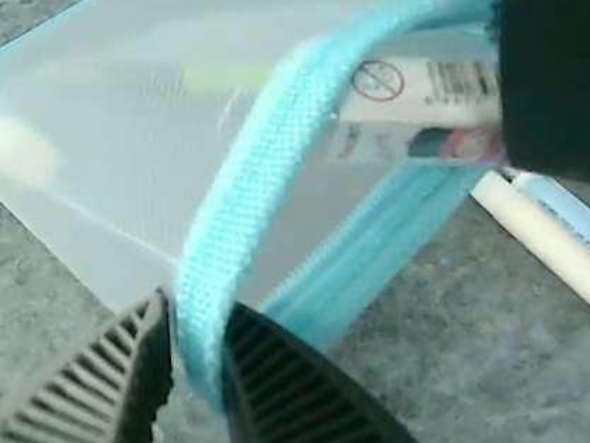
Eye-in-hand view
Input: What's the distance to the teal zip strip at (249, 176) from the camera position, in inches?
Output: About 4.1 inches
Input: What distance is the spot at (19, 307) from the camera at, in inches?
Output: About 8.0 inches
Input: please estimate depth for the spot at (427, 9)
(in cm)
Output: About 10.8 centimeters
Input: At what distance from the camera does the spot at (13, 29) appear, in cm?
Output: About 27.1 centimeters
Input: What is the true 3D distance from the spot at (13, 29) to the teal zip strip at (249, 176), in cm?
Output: About 21.8 centimeters
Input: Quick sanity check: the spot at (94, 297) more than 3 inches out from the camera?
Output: Yes
